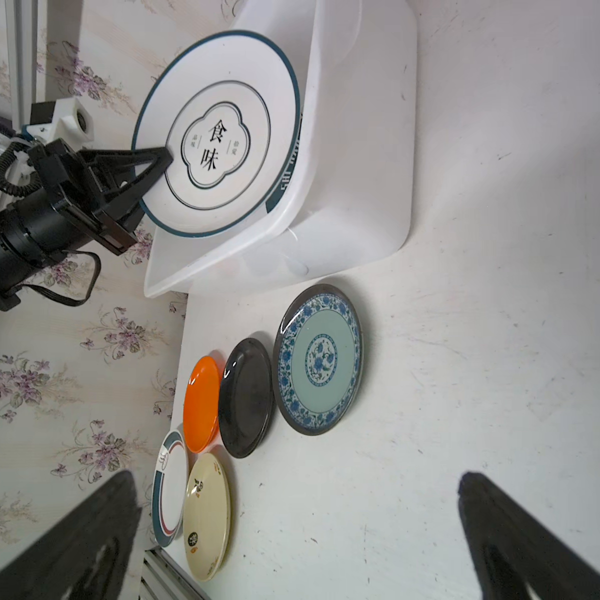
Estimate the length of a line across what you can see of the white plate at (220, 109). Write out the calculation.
True size ≈ 17.5 cm
Edges: (203, 40), (232, 224)
Size in pixels = √((232 − 203)² + (224 − 40)²) = 186 px
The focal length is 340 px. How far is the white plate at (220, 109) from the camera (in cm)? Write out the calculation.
Distance = focal length × true size / size in pixels = 340 × 17.5 / 186 = 32.0 cm
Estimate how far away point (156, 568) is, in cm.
63.8
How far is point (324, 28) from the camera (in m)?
0.236
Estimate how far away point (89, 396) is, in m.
0.716
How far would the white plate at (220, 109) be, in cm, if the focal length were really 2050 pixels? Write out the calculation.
Distance = focal length × true size / size in pixels = 2050 × 17.5 / 186 = 192.9 cm
